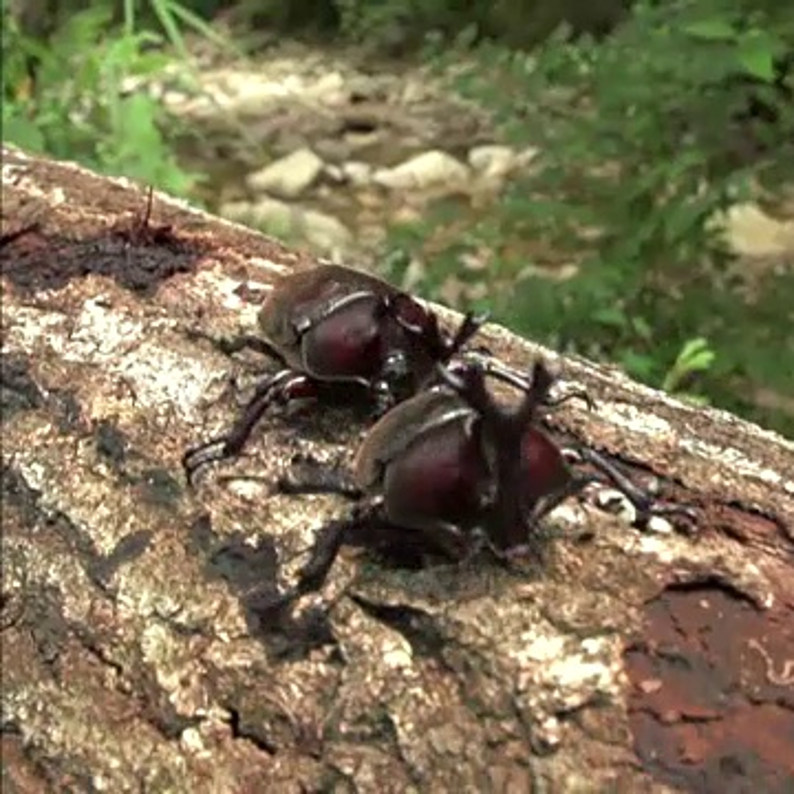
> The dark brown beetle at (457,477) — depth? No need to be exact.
37 cm or so.
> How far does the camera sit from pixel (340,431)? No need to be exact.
Roughly 41 cm.
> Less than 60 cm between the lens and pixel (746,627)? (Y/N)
Y
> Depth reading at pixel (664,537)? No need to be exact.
Estimated at 39 cm.
